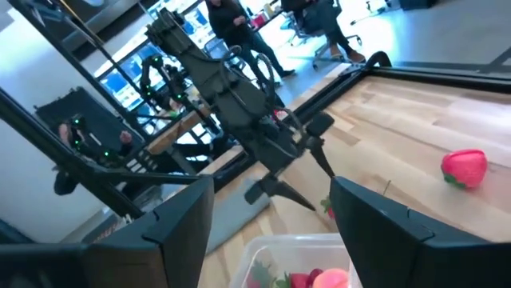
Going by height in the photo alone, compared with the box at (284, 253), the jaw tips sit higher.
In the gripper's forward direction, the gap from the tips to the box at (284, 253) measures 19 cm.
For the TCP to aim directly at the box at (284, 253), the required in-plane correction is 3 cm right and 22 cm down.
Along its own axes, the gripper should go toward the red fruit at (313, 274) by 7 cm right and 23 cm down.
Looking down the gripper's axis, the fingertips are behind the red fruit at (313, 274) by 16 cm.
